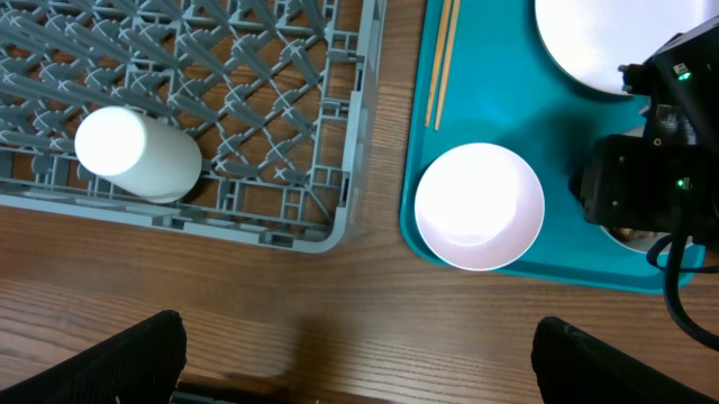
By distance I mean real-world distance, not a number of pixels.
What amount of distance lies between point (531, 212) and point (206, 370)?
15.38 inches

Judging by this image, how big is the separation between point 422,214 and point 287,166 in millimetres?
153

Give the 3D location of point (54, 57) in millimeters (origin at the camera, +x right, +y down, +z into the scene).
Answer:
(-348, -165, 411)

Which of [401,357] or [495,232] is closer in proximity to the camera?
[495,232]

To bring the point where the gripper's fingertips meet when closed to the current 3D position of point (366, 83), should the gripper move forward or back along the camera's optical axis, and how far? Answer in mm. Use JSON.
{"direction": "forward", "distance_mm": 212}

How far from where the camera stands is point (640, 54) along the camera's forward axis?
1.209ft

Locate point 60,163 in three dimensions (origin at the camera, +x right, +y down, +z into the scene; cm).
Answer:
(-33.5, -4.4, 40.2)

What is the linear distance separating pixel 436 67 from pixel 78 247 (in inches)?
17.92

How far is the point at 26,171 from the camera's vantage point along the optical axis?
0.418 m

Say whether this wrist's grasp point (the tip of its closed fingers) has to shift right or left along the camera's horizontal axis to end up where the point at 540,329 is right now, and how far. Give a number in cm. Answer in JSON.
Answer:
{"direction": "right", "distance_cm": 4.7}

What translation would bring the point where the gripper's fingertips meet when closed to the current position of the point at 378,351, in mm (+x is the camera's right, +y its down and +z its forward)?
(20, 130, 304)

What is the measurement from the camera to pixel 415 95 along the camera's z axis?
380mm

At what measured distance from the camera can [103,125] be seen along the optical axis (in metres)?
0.280

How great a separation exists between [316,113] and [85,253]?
12.37 inches

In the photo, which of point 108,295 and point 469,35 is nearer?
point 469,35

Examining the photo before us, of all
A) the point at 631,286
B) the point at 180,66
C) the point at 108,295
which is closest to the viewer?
the point at 631,286

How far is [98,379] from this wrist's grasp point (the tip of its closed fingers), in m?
0.055

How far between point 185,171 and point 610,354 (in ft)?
1.134

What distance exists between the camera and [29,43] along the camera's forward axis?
0.392m

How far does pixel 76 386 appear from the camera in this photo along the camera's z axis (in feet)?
0.199

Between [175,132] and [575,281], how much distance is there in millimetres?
412

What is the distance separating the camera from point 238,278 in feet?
1.341

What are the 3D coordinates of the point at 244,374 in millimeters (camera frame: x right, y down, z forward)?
(-132, 194, 410)

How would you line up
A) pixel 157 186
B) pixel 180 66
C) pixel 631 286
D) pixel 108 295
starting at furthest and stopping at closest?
1. pixel 108 295
2. pixel 180 66
3. pixel 631 286
4. pixel 157 186

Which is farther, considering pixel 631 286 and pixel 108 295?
pixel 108 295

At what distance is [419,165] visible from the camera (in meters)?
0.389

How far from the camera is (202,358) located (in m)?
0.413
